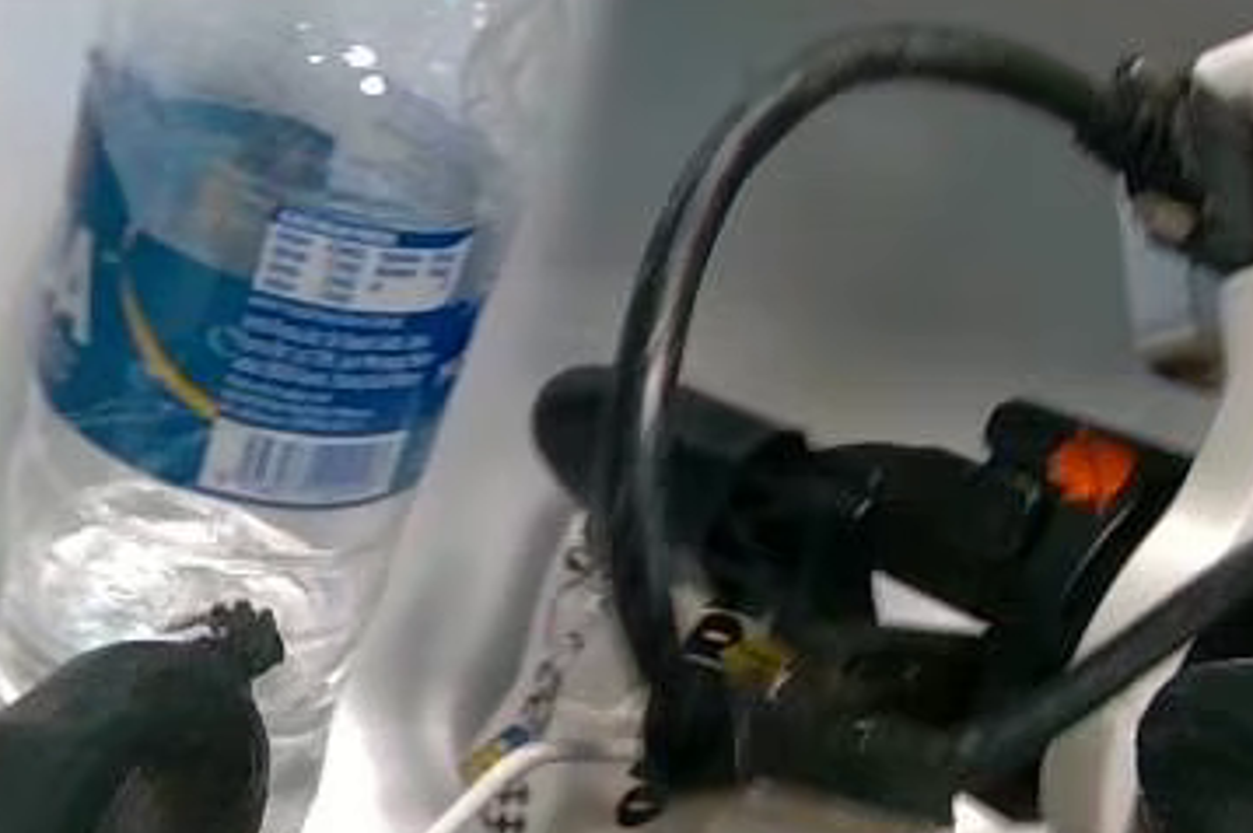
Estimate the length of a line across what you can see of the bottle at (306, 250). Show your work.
Actual span ≈ 6.0 cm
Edge pixels: (68, 195), (484, 292)
Span in the image = sqrt((484 - 68)^2 + (292 - 195)^2) = 427 px
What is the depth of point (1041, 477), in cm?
21.1
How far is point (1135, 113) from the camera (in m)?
0.18
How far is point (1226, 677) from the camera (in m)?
0.09
